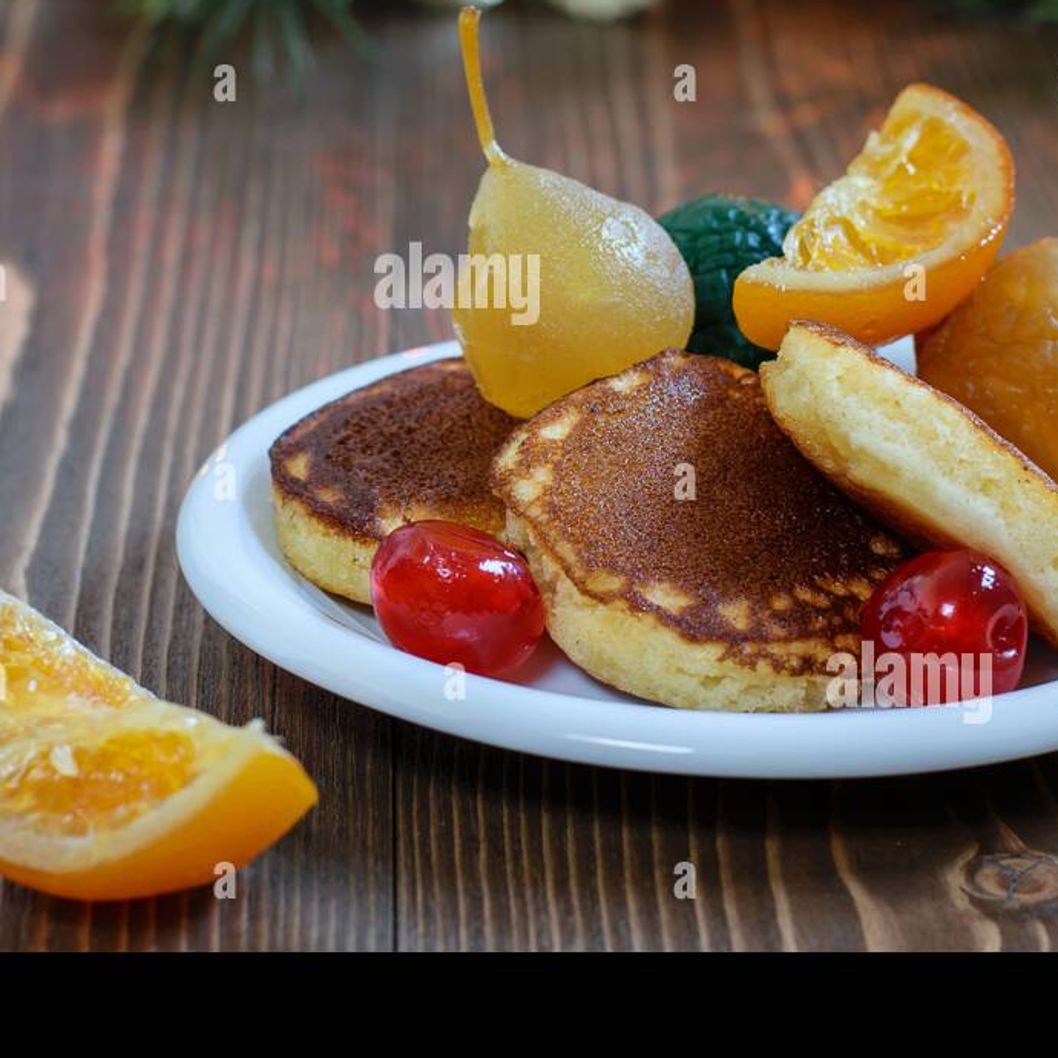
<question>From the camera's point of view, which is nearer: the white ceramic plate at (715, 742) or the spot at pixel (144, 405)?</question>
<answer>white ceramic plate at (715, 742)</answer>
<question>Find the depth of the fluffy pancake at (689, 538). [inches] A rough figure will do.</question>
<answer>23</answer>
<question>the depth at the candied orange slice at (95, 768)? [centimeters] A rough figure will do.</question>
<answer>54</answer>
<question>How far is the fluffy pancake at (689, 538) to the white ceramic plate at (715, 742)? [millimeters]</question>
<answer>44</answer>
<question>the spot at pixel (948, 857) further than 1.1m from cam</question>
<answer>no</answer>
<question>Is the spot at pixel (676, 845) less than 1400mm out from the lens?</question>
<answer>yes</answer>
